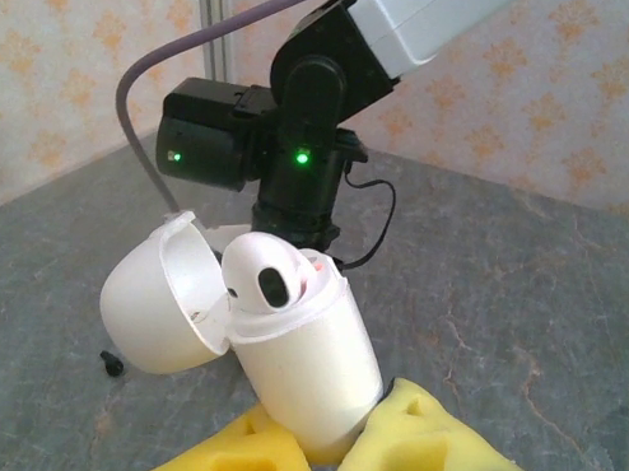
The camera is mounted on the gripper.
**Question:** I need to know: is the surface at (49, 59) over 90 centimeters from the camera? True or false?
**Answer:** False.

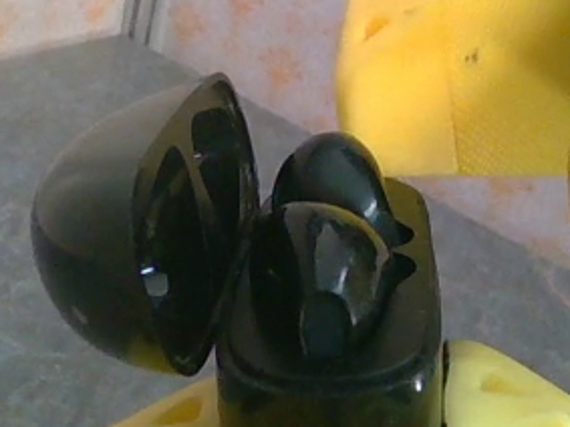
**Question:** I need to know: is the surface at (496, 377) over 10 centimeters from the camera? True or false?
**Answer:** False.

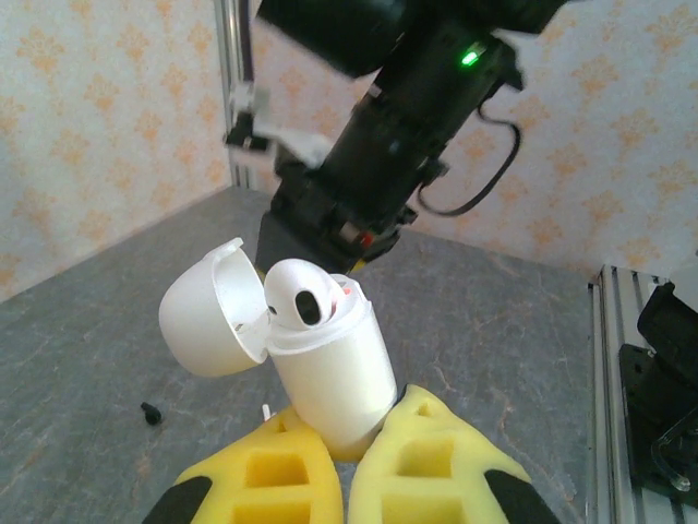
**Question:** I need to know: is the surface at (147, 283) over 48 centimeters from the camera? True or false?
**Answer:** True.

